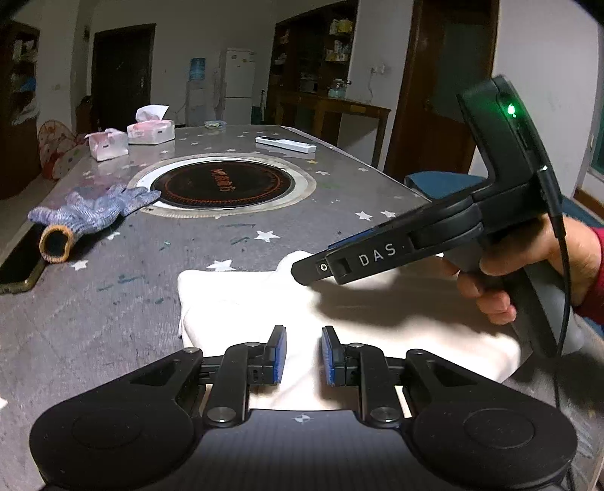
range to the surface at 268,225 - 30.9 cm
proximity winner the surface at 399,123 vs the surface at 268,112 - The surface at 399,123
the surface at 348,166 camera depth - 57.0 cm
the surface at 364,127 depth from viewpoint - 254.4 cm
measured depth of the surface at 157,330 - 17.1 cm
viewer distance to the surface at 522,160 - 9.1 cm
